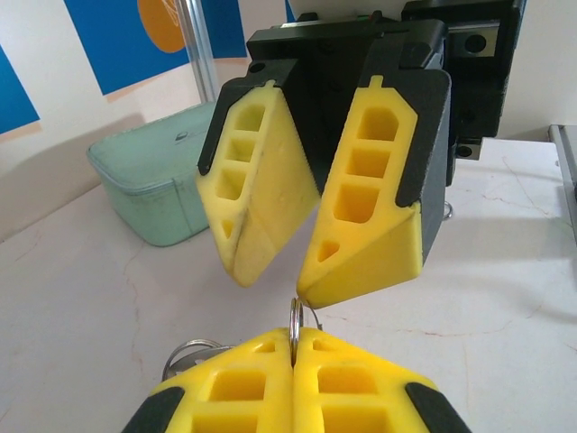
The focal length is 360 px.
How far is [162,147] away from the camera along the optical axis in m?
0.50

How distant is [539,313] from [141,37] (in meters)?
0.80

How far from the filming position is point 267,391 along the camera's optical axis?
2.50 inches

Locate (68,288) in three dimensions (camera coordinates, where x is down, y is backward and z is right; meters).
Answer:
(0.084, -0.411, -0.259)

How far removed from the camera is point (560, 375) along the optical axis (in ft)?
0.85

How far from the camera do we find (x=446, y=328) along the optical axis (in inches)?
12.00

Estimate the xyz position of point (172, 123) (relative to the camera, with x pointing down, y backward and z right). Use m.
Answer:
(-0.154, -0.584, -0.192)

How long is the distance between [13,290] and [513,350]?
0.53 metres

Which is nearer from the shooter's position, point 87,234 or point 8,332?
point 8,332

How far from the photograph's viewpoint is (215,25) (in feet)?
2.63

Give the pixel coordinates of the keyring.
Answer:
[295, 317]

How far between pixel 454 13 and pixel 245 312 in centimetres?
30.1

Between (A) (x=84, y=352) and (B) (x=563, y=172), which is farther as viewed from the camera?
(B) (x=563, y=172)

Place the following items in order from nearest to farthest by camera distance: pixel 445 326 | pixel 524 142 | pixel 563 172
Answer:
pixel 445 326, pixel 563 172, pixel 524 142

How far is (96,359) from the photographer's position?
12.74 inches

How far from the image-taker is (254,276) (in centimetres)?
11.9

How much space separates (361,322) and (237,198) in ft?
0.79

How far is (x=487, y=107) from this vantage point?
118 mm
